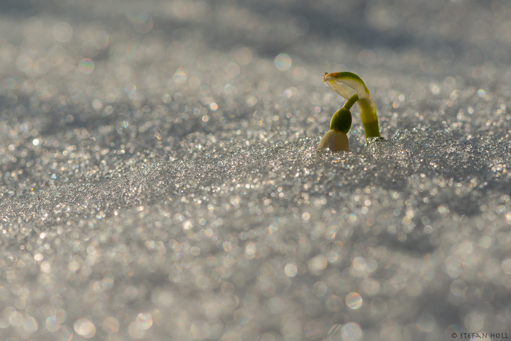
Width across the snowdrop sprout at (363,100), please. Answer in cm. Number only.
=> 1.7
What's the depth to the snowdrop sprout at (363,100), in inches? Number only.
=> 7.3
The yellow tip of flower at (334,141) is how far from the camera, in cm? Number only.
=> 17.9
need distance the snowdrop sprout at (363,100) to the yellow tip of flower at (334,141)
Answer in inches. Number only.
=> 0.7
